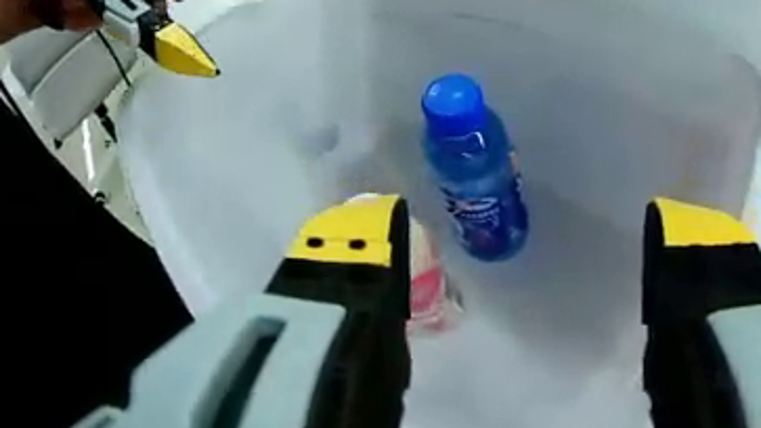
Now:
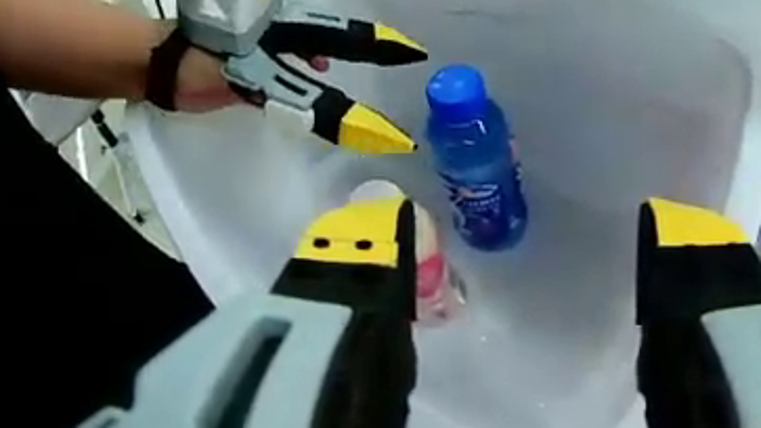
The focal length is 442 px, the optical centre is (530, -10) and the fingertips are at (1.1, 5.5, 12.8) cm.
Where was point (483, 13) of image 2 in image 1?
[485, 18]
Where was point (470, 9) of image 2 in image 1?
[472, 13]
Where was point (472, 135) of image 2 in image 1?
[471, 148]
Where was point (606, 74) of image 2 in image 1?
[613, 84]
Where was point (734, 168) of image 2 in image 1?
[749, 187]
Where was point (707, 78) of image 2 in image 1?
[719, 90]
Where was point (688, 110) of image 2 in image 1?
[699, 123]
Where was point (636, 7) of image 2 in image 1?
[645, 13]
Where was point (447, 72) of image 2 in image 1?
[444, 83]
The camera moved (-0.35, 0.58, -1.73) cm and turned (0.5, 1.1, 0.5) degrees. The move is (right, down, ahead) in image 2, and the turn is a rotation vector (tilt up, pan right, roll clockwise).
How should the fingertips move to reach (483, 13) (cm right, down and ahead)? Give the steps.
In image 1: (485, 18)
Lens distortion: small
With the camera's turn undone = (485, 18) rotated by (-0.5, -1.1, -0.5) degrees = (477, 22)
Disparity in y = 22 − 13 = 9 px, too small to triangulate
Depth ≈ 37.7 cm
Right of the camera = (x − centre x) × depth / focal length = (483 − 530) × 37.7 / 442 = -4.0 cm
Down from the camera = (y − centre y) × depth / focal length = (13 − (-10)) × 37.7 / 442 = 2.0 cm
Offset = (right, down, depth) − fingertips = (-4.0, 2.0, 37.7) − (1.1, 5.5, 12.8) = (-5.1, -3.5, 24.9) cm
Is that point where the fingertips would close? no
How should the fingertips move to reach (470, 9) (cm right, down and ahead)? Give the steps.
In image 1: (472, 13)
Lens distortion: small
With the camera's turn undone = (472, 13) rotated by (-0.5, -1.1, -0.5) degrees = (464, 17)
Disparity in y = 17 − 9 = 8 px, too small to triangulate
Depth ≈ 38.3 cm
Right of the camera = (x − centre x) × depth / focal length = (470 − 530) × 38.3 / 442 = -5.2 cm
Down from the camera = (y − centre y) × depth / focal length = (9 − (-10)) × 38.3 / 442 = 1.6 cm
Offset = (right, down, depth) − fingertips = (-5.2, 1.6, 38.3) − (1.1, 5.5, 12.8) = (-6.3, -3.9, 25.5) cm
Is that point where the fingertips would close? no
